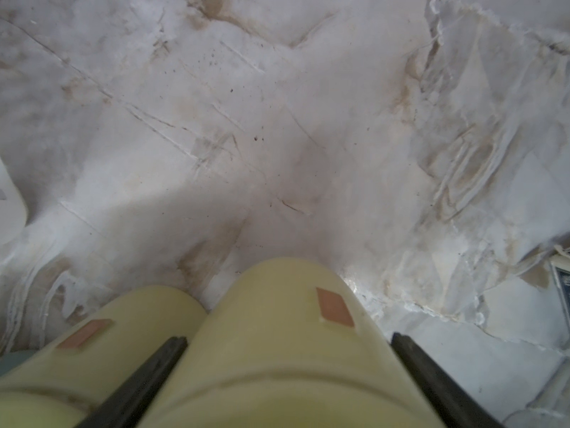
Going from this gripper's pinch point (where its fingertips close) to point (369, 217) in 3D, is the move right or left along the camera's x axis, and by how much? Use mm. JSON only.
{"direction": "right", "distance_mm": 52}

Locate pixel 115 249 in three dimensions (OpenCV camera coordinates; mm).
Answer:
(-110, 21, 158)

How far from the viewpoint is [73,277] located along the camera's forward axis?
0.160 m

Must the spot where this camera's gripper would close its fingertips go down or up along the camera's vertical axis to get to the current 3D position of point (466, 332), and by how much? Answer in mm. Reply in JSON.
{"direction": "down", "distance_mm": 27}

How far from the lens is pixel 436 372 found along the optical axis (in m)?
0.073

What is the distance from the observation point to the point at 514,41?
141 mm

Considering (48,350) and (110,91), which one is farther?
(110,91)

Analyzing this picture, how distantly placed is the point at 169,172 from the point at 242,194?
0.047m

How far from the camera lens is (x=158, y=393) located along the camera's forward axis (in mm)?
74

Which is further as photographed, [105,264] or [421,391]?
[105,264]

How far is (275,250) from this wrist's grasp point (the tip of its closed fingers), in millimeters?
69

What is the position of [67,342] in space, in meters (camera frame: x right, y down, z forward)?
(-0.089, 0.049, 0.100)

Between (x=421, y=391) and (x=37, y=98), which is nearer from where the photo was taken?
(x=421, y=391)

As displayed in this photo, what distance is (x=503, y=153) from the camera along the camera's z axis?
0.490 ft

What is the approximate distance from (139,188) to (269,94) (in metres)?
0.098

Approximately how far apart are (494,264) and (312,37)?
0.592 feet

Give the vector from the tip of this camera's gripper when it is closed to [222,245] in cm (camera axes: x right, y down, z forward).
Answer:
(-4.4, -3.1, 6.2)

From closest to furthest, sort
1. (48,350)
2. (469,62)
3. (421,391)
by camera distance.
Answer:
(421,391) → (48,350) → (469,62)

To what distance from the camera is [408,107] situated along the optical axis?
0.146 meters

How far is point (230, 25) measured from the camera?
0.465ft

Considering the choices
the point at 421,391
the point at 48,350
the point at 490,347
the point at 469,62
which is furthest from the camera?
the point at 490,347

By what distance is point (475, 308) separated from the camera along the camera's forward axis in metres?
0.162

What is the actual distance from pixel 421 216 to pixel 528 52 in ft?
0.364

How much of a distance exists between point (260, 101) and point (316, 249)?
0.093 meters

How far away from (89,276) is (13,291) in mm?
51

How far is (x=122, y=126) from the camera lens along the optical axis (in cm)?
14.9

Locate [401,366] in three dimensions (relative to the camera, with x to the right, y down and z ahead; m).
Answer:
(0.043, 0.053, 0.088)
